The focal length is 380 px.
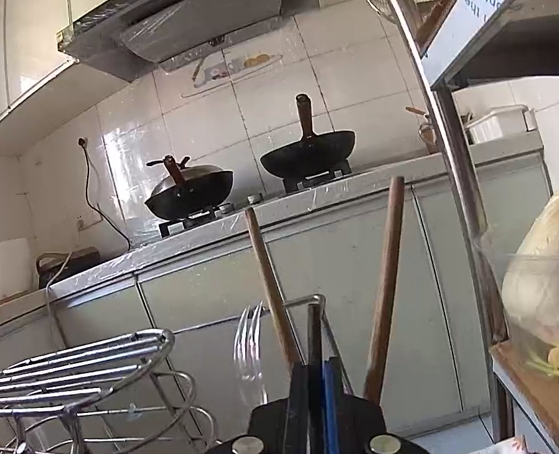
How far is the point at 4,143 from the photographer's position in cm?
152.5

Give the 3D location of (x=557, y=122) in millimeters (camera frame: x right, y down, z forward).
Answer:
(645, -272, 712)

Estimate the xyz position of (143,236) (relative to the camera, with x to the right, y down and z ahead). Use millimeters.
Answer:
(-612, 32, 1652)

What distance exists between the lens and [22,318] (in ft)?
3.180

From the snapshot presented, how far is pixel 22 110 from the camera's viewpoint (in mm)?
1336

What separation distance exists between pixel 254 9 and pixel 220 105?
0.432 metres

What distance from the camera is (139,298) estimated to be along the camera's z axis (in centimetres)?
105.5

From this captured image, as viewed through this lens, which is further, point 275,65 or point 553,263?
point 275,65

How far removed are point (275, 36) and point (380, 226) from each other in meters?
1.024

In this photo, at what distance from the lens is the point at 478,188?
438 millimetres

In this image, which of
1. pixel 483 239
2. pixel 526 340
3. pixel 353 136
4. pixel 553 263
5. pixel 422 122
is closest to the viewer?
pixel 553 263

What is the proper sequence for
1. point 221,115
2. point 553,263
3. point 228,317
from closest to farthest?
point 553,263 → point 228,317 → point 221,115

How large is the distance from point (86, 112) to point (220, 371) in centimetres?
140.3

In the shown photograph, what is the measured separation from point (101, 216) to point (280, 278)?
3.647 feet

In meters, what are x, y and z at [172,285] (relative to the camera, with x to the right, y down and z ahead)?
(-0.298, 0.156, 1.031)

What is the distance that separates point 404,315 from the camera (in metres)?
0.932

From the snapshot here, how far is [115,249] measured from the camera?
1678mm

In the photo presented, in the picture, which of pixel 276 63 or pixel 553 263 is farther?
pixel 276 63

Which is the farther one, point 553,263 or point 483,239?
point 483,239

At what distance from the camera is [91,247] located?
1.532 metres

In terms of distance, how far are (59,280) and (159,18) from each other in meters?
0.995

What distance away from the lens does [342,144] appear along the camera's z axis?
115.2 centimetres

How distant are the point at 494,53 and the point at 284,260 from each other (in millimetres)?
708
